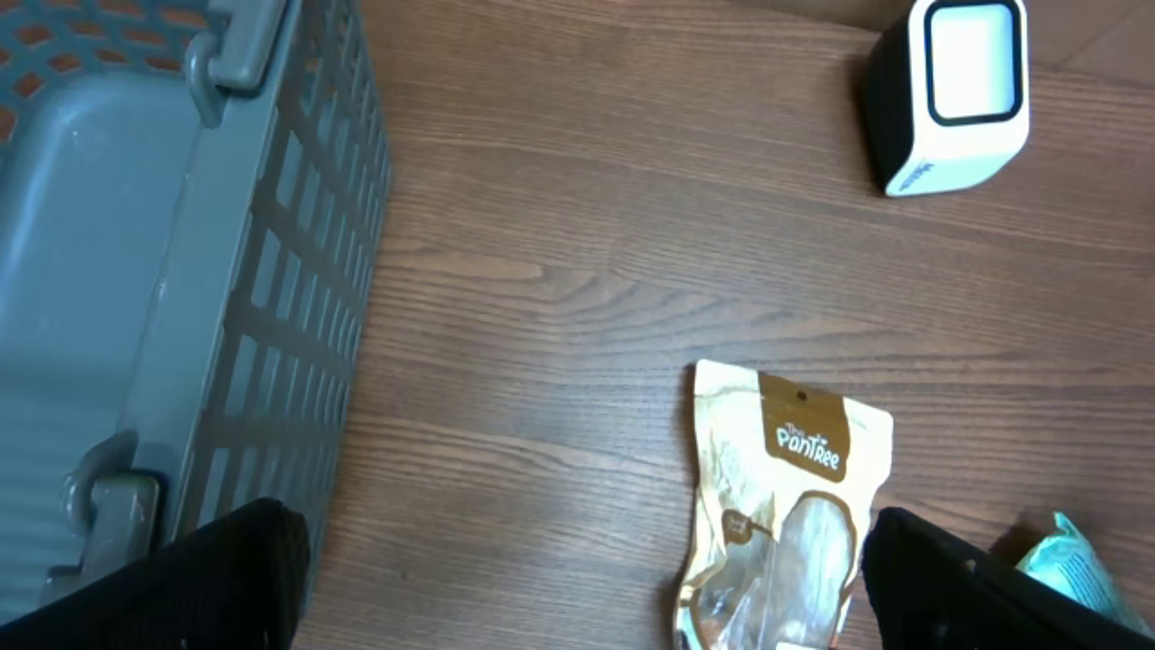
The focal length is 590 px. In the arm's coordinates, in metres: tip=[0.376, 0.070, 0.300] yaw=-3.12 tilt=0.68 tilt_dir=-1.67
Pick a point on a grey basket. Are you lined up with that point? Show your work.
Grey basket: pixel (206, 78)
Where the gripper would land if lowered straight down: (531, 476)
Error right in the picture ≈ -0.099 m
Error up in the picture ≈ 0.113 m
Picture right, in the arm's axes = (cos(yaw), sin(yaw)) = (cos(-3.12), sin(-3.12)) = (-1.000, -0.022)
Picture up, in the arm's axes = (-sin(yaw), cos(yaw)) = (0.022, -1.000)
Move = error right × picture right + error up × picture up = -0.099 × (-1.000, -0.022) + 0.113 × (0.022, -1.000) = (0.101, -0.111) m
New position = tip + move = (0.376, 0.070) + (0.101, -0.111) = (0.477, -0.041) m
Length of the move = √(0.101² + (-0.111)²) = 0.150 m
Lined up (within 0.02 m)? 0.150 ≥ 0.02, so no
